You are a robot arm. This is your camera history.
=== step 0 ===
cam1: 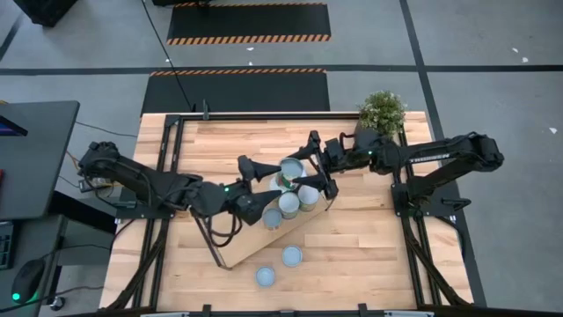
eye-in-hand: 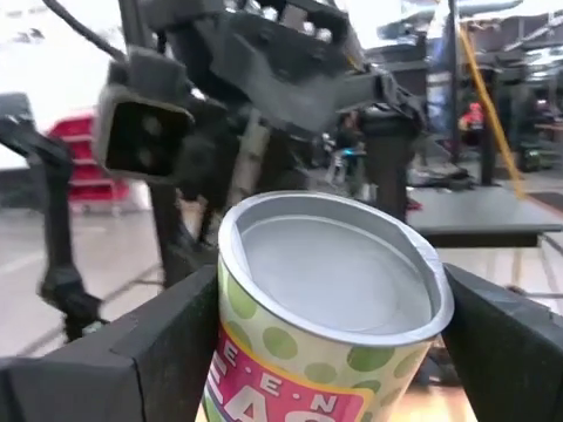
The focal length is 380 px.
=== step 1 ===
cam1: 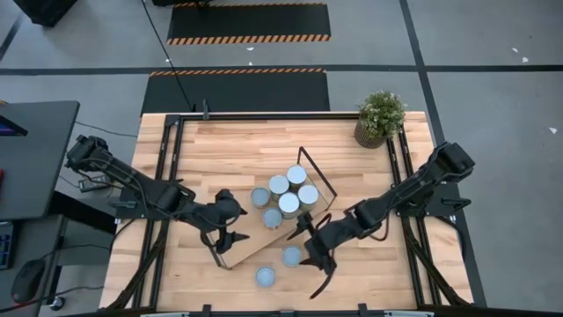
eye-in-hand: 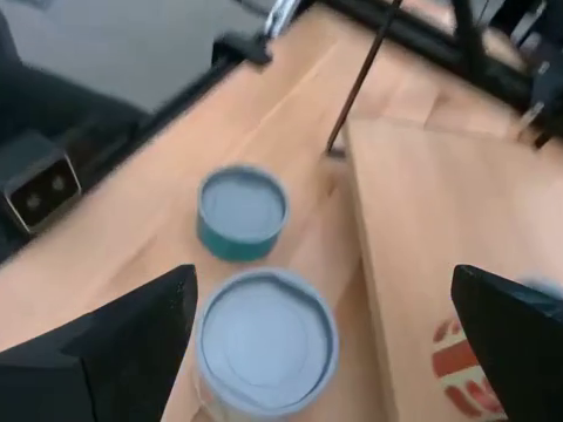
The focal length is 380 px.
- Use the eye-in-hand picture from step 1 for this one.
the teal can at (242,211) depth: 0.26 m
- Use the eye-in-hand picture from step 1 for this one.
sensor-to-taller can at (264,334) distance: 0.17 m
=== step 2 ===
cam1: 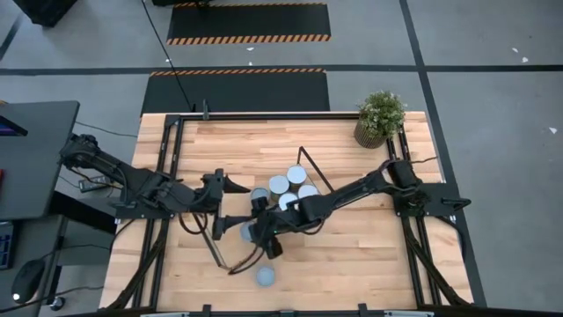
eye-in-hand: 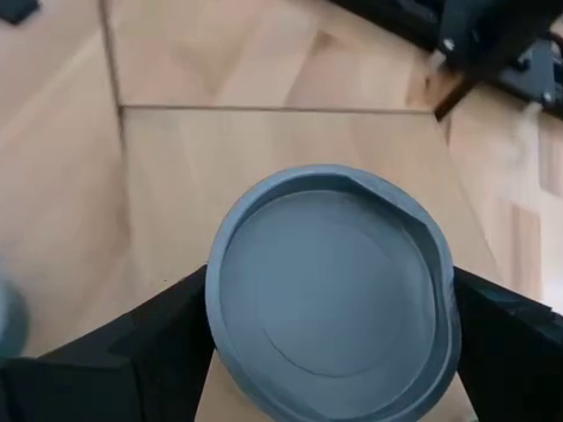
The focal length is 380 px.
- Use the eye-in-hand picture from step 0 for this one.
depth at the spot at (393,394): 0.09 m
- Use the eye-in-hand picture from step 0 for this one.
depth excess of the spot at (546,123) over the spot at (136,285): 1.64 m
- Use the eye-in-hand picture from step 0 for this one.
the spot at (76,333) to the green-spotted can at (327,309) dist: 0.79 m
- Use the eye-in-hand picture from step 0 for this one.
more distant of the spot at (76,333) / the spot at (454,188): The spot at (454,188)
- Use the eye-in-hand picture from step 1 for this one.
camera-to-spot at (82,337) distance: 0.06 m
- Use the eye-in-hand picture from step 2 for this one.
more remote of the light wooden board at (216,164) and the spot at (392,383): The light wooden board at (216,164)
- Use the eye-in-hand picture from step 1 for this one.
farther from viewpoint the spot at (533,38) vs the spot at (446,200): The spot at (533,38)
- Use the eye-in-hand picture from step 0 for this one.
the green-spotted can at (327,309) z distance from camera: 0.11 m
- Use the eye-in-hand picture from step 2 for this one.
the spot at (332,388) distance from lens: 0.09 m
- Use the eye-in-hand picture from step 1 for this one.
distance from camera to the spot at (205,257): 0.27 m
